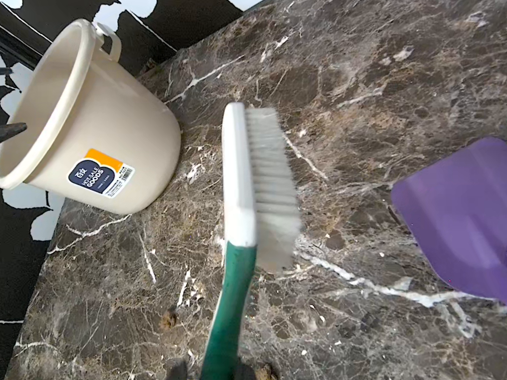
Q1. Which side would I find the green-handled brush near (263, 224) on relative to my fingers, left or right?
A1. Right!

Q2. Camera-to-green-handled brush near (263, 224) range?
A2. The green-handled brush near (263, 224) sits about 12.6 cm away.

Q3. Tell me whether the round cream plastic bucket near (97, 145) is left or right of the end effector.
A3. The round cream plastic bucket near (97, 145)? left.

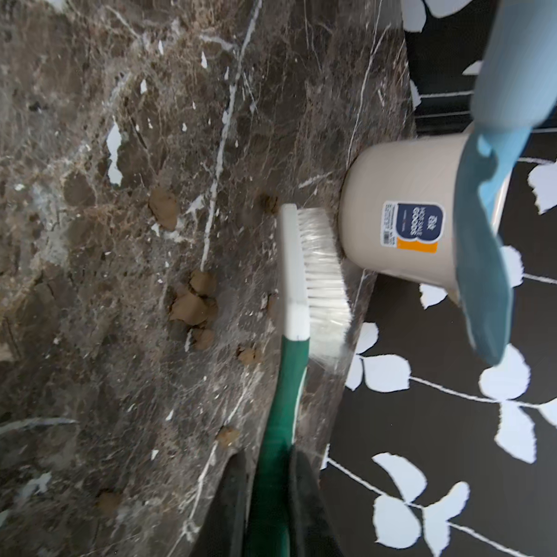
Q4. Which side would I find the brush near (311, 287) on relative to my fingers, left or right?
A4. Right!

Q5. Camera-to-brush near (311, 287) range?
A5. The brush near (311, 287) sits about 13.4 cm away.

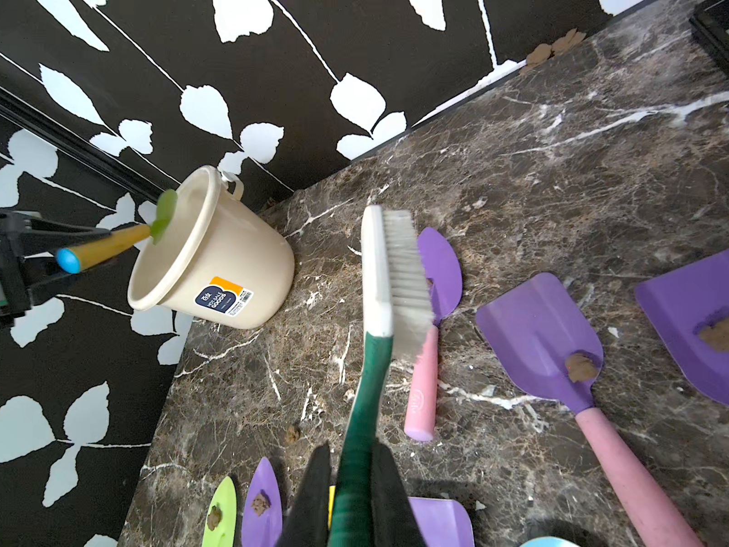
Q6. Which side would I find the bucket near (217, 270) on relative to my fingers, left or right?
A6. Left!

Q7. Camera-to-green handle near (351, 513) range?
A7. The green handle near (351, 513) sits about 7.3 cm away.

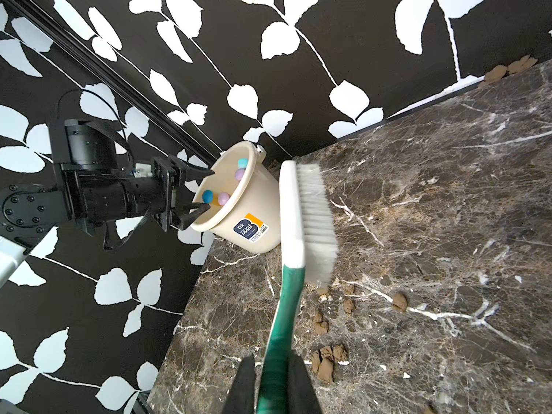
Q8. Which side would I find the green brush near (310, 244) on relative to my fingers, left or right?
A8. Right!

Q9. Camera-to-green brush near (310, 244) range?
A9. The green brush near (310, 244) sits about 12.4 cm away.

